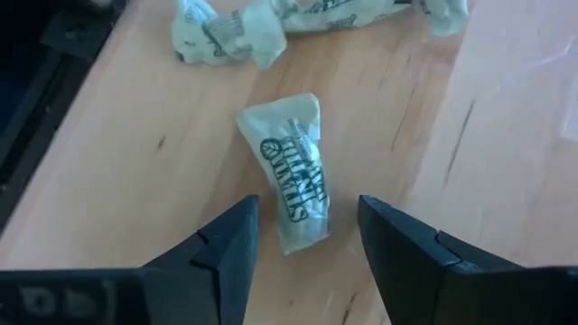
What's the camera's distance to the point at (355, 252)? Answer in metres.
It's roughly 0.108 metres from the lens.
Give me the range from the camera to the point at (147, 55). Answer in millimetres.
I'd say 123 millimetres.
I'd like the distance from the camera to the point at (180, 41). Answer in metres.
0.115 metres or so.
